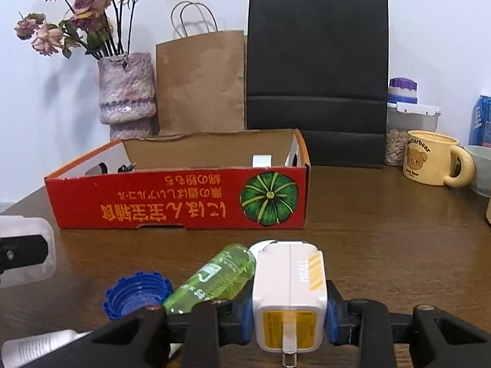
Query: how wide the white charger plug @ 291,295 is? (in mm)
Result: It's about 29 mm across.
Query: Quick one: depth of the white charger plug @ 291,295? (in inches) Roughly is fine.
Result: 5 in.
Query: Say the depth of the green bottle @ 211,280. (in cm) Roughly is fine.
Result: 20 cm or so.
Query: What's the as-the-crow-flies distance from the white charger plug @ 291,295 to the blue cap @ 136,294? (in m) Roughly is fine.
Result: roughly 0.15 m
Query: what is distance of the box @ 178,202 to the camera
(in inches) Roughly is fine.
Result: Maybe 12 in.
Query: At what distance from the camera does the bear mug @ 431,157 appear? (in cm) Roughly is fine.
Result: Somewhere near 46 cm.
